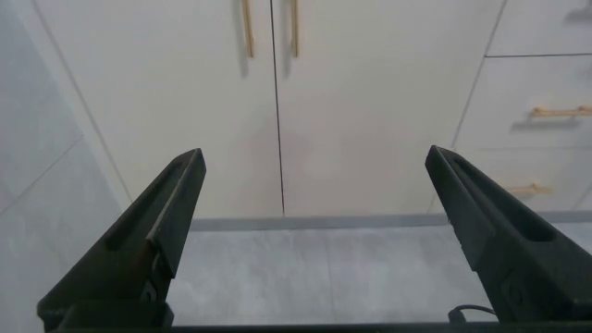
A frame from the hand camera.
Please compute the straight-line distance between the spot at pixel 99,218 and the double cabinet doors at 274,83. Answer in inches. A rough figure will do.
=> 21
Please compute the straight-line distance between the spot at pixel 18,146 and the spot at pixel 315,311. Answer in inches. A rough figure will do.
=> 28
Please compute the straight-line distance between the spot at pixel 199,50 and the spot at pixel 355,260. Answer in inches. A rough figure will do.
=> 27
